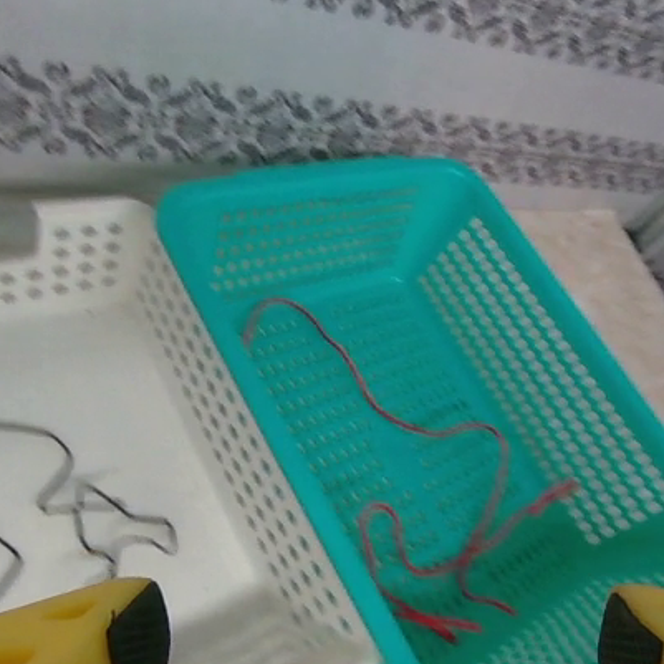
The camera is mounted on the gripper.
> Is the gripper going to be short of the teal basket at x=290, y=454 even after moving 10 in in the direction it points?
no
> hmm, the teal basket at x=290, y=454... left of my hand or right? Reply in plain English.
Relative to the gripper, the teal basket at x=290, y=454 is on the left.
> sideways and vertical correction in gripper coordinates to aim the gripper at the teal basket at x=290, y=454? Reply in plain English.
Aligning the claw with the teal basket at x=290, y=454 in the gripper's own frame takes 1.7 in to the left and 3.9 in down.
